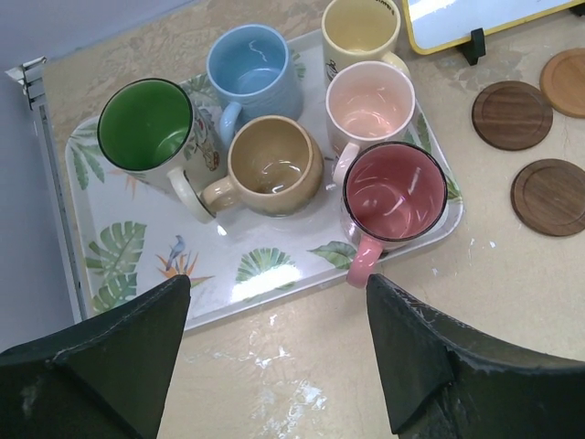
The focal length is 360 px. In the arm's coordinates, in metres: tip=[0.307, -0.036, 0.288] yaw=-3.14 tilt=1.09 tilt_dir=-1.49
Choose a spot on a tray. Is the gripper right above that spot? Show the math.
Tray: pixel (247, 260)
Where the gripper would land: (320, 303)
Gap right in the picture ≈ -0.085 m
Gap up in the picture ≈ 0.051 m
Picture right, in the arm's axes = (cos(yaw), sin(yaw)) = (cos(-3.14), sin(-3.14)) = (-1.000, -0.002)
Picture up, in the arm's axes = (-sin(yaw), cos(yaw)) = (0.002, -1.000)
Move = gap right × picture right + gap up × picture up = -0.085 × (-1.000, -0.002) + 0.051 × (0.002, -1.000) = (0.085, -0.051) m
New position = tip + move = (0.307, -0.036) + (0.085, -0.051) = (0.392, -0.087) m
Length of the move = √(0.085² + (-0.051)²) = 0.099 m
Lined up (within 0.02 m)? 0.099 ≥ 0.02, so no
